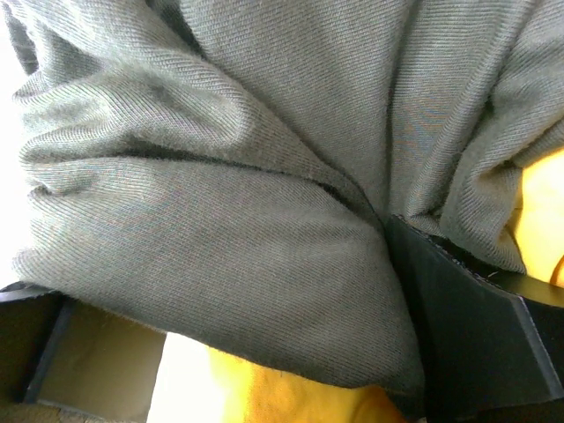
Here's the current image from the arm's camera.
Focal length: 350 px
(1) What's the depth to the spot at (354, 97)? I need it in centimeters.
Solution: The depth is 9.6 centimeters.
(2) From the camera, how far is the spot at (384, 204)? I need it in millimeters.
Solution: It's about 112 millimeters away.
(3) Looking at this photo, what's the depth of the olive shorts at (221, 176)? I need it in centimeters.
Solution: 8.5 centimeters or so.
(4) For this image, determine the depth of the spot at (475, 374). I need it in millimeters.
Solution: Close to 71 millimeters.
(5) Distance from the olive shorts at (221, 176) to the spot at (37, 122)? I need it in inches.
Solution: Just about 2.0 inches.
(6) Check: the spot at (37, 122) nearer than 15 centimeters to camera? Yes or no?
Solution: yes
